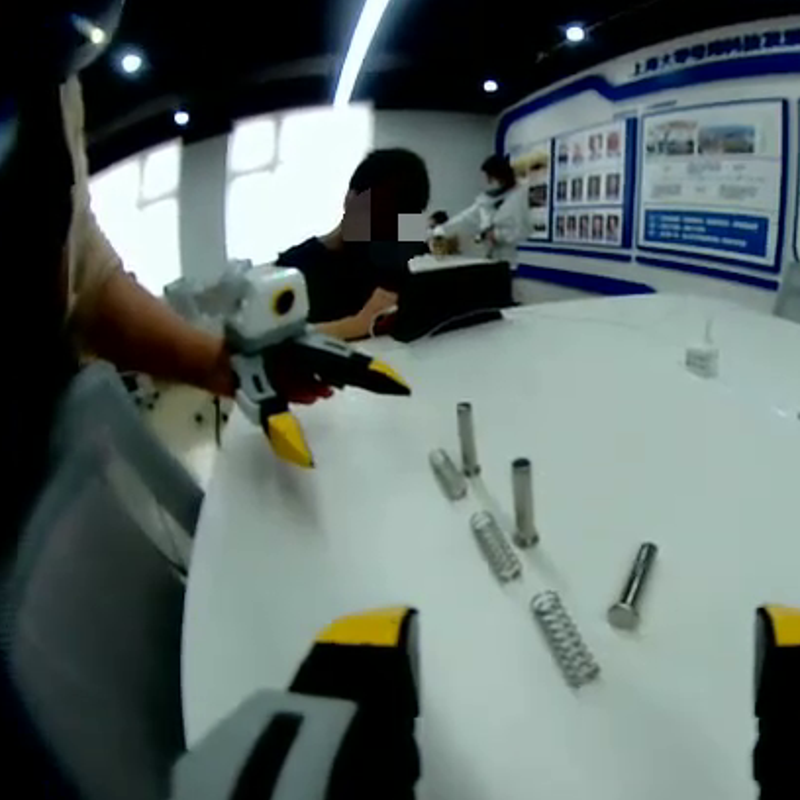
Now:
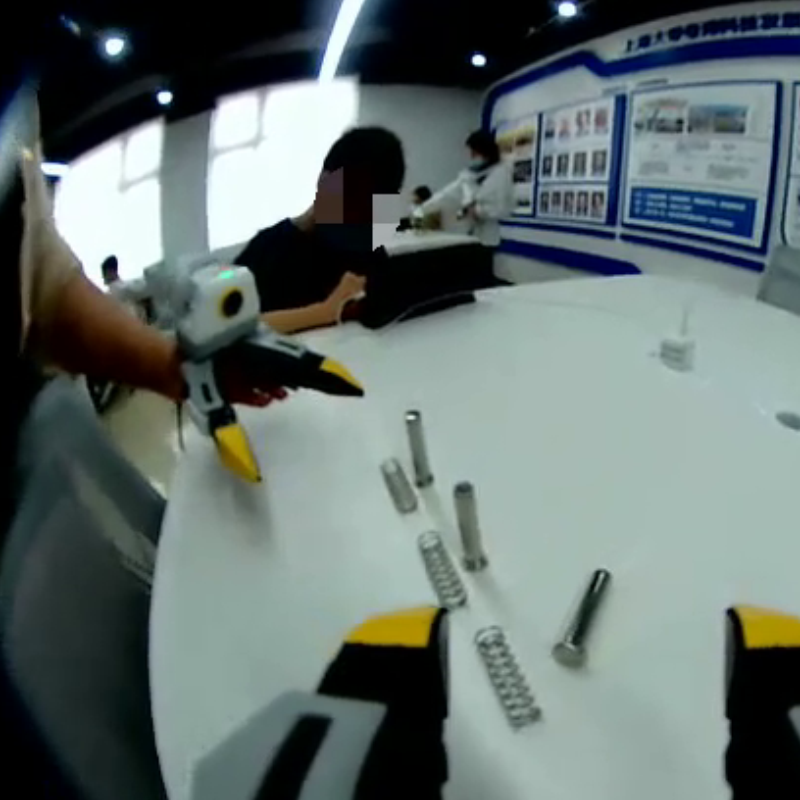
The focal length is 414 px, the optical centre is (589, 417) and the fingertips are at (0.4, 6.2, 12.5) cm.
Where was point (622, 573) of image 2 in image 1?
[665, 548]
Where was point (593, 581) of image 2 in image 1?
[640, 551]
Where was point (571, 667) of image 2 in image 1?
[625, 630]
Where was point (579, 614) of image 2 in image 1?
[630, 579]
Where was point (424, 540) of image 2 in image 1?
[476, 520]
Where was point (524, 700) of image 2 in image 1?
[583, 659]
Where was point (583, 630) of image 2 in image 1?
[635, 594]
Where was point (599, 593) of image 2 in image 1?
[647, 562]
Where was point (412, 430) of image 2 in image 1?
[463, 421]
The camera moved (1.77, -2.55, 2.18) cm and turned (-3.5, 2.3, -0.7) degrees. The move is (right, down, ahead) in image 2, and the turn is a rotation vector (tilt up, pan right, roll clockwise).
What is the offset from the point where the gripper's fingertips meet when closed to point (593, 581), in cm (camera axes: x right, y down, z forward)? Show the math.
Match in image 1: (640, 551)
Lens distortion: too large to triangulate
Depth by eye: about 21.5 cm
Right of the camera: about 0.2 cm
Down from the camera: about 9.0 cm
From the fingertips = (right, down, depth) - fingertips = (0.2, 9.0, 21.5) - (0.4, 6.2, 12.5) = (-0.2, 2.8, 9.0) cm
If I closed now, would that point be between the fingertips? no
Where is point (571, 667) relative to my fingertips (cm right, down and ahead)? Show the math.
Match in image 1: (625, 630)
Lens distortion: too large to triangulate
Depth by eye: about 17.5 cm
Right of the camera: about -0.9 cm
Down from the camera: about 12.2 cm
From the fingertips = (right, down, depth) - fingertips = (-0.9, 12.2, 17.5) - (0.4, 6.2, 12.5) = (-1.3, 6.0, 5.0) cm
If I closed now, would that point be between the fingertips? no
